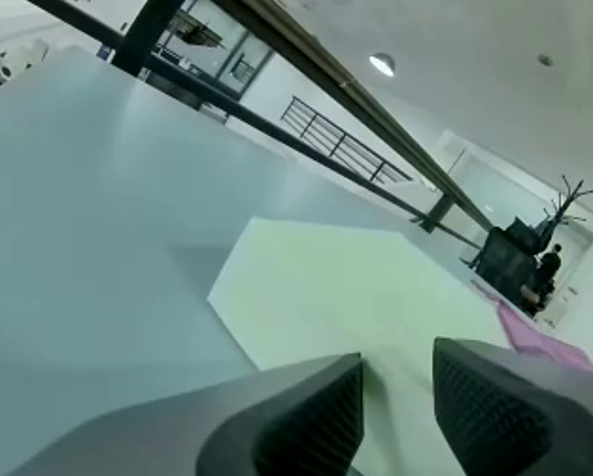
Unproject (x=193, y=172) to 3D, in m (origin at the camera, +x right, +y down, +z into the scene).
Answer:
(-0.109, -0.065, 0.307)

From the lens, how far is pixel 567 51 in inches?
72.92

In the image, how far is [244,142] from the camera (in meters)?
0.56

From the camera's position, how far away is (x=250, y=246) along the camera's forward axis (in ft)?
0.51

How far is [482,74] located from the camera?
11.101 feet

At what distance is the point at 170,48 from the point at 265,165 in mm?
6918

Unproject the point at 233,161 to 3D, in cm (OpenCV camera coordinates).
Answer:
(-9.4, -10.7, 41.9)

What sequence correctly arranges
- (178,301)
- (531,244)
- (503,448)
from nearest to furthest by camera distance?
(503,448), (178,301), (531,244)

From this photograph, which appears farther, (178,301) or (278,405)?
(178,301)

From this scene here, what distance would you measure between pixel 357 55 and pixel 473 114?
280.8cm

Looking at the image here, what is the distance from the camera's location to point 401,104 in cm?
507.3

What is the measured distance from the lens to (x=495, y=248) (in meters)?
1.75

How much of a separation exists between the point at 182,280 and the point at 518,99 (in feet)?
16.64

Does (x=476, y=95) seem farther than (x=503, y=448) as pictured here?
Yes

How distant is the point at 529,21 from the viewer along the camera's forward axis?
195.4 cm

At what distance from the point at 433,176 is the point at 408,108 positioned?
15.547 feet

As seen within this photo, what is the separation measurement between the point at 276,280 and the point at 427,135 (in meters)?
5.46

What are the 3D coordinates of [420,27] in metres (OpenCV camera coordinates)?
(1.706, -3.346, 3.461)

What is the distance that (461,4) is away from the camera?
2503 millimetres

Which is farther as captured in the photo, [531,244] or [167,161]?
[531,244]

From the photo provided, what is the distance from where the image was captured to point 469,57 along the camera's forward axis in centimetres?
329.5

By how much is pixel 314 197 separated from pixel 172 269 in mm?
383

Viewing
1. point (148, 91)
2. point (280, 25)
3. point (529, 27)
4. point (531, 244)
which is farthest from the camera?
point (529, 27)
